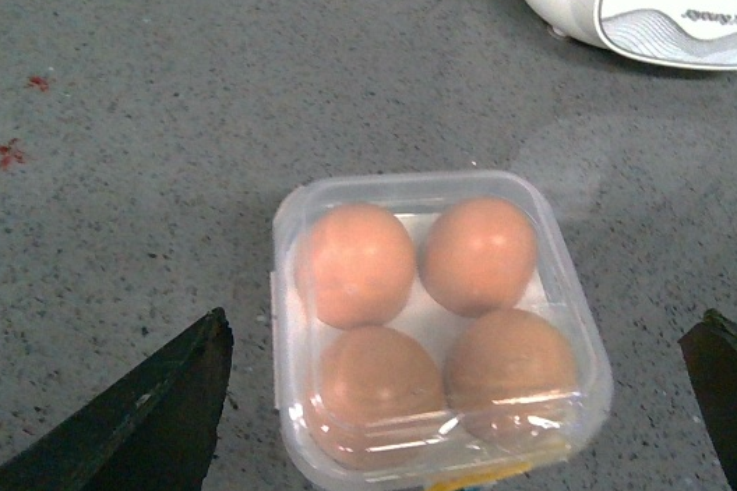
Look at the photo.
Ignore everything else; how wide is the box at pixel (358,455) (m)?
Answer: 0.097
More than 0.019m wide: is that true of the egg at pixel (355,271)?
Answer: Yes.
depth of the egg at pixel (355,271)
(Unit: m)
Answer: 0.171
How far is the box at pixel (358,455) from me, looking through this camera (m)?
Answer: 0.153
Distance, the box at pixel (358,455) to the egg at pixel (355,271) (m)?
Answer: 0.052
